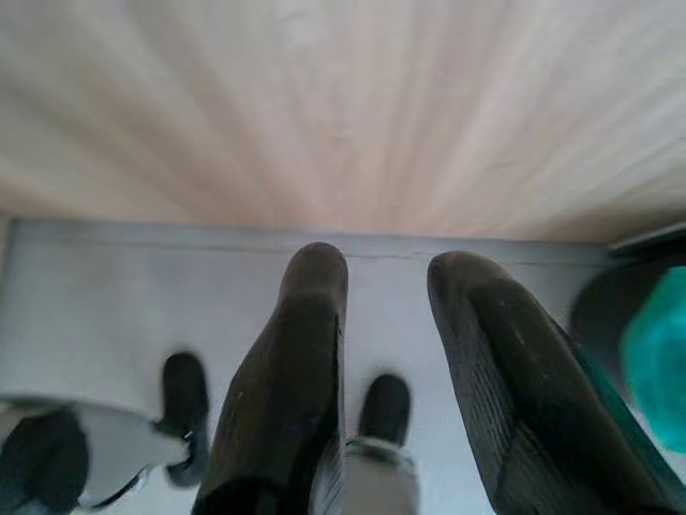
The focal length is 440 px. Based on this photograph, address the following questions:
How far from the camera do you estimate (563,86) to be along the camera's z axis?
247mm

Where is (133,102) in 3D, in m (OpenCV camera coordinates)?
(-0.147, -0.104, 0.303)

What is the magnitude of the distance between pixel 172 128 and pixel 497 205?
0.343 meters

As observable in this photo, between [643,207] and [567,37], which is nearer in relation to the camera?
[567,37]

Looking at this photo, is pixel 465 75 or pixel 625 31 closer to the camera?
pixel 625 31

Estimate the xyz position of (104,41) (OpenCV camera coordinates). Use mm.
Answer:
(-130, -114, 236)

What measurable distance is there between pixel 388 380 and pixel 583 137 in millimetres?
434

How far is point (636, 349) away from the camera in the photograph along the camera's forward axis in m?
0.478

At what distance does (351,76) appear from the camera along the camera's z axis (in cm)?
25.4

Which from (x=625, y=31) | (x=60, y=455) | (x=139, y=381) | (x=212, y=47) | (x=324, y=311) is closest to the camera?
(x=324, y=311)

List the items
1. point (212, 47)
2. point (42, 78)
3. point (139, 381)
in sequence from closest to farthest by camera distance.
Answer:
point (212, 47)
point (42, 78)
point (139, 381)

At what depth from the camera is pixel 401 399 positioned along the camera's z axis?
61.8 centimetres

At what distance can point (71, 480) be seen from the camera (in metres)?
0.337

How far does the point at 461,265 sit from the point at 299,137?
0.279 m

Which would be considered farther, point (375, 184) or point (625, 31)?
point (375, 184)

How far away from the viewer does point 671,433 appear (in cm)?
43.8

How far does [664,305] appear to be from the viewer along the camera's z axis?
452 millimetres

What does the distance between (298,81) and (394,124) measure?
8.2cm

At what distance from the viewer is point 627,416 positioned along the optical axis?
2.48 inches

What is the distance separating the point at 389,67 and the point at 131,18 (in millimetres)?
136

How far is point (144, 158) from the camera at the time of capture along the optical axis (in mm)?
412

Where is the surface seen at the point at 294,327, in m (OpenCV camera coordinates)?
(-0.007, 0.012, 0.065)

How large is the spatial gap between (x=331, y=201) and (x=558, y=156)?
0.817ft
